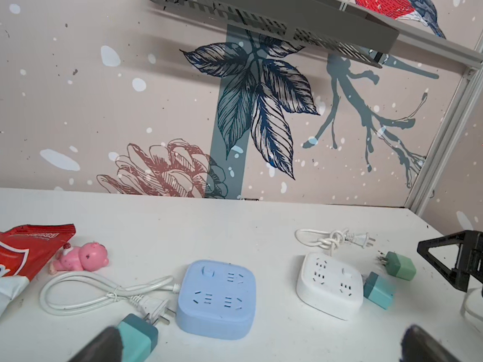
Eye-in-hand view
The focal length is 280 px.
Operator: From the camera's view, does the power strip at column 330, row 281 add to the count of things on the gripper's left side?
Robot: no
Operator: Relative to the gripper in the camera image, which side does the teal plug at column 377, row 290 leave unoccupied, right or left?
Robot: left
